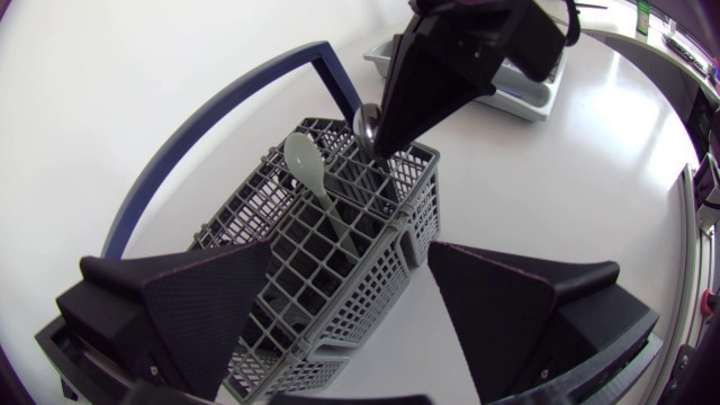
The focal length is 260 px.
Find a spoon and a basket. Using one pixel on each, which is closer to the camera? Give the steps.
Spoon: pixel (304, 159), depth ≈ 15.8 cm
Basket: pixel (339, 294), depth ≈ 13.7 cm
Depths: 13.7 < 15.8
Closer to the camera: basket
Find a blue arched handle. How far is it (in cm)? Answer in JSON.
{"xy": [316, 52], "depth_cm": 14.5}
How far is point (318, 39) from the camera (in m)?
0.656
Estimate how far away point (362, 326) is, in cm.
18.9
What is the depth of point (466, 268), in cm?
7.5
